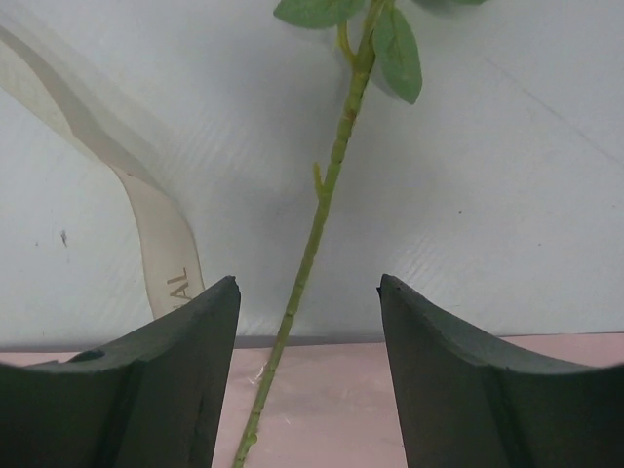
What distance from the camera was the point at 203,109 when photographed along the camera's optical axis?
0.167m

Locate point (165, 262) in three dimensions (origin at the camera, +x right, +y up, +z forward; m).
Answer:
(-0.068, -0.011, 0.175)

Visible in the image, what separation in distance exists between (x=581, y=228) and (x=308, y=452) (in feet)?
0.541

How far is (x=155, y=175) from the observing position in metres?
0.171

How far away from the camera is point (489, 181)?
16.7 centimetres

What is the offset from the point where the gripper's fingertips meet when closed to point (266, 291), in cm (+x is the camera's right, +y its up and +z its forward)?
(-2.0, -0.6, 2.7)

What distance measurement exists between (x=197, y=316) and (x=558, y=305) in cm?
16.1

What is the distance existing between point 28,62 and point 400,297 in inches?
7.29

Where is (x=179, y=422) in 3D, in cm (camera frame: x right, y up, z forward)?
(-2.9, -4.0, 8.2)

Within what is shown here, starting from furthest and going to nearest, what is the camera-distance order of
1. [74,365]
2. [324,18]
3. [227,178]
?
[227,178], [324,18], [74,365]

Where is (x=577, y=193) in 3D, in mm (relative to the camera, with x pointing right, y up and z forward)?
(117, 20, 166)

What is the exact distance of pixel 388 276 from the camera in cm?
16.1

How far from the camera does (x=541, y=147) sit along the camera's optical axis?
16.4cm

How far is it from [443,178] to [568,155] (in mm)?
55

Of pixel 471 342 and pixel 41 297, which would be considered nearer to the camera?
pixel 471 342

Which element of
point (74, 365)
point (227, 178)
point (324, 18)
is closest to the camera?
point (74, 365)

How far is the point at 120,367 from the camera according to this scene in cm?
6.3

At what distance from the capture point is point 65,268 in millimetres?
178

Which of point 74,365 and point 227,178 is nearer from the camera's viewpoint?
point 74,365

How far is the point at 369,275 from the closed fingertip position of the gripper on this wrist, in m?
0.036

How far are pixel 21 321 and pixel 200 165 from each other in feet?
0.382

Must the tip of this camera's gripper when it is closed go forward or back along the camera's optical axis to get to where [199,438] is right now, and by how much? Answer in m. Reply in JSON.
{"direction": "back", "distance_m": 0.053}

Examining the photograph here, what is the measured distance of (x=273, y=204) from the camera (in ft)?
0.561

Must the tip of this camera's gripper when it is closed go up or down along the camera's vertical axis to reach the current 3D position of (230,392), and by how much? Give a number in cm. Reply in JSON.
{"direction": "down", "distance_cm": 5.6}

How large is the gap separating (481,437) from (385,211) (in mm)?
116

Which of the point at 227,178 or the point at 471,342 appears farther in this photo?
the point at 227,178

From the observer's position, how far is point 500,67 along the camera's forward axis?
0.160 m
